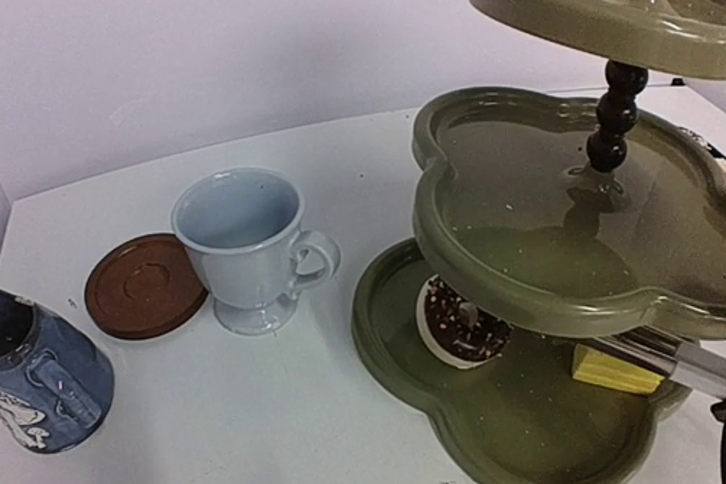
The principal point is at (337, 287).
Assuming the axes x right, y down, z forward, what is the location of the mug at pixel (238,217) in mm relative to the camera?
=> (-71, -51, 347)
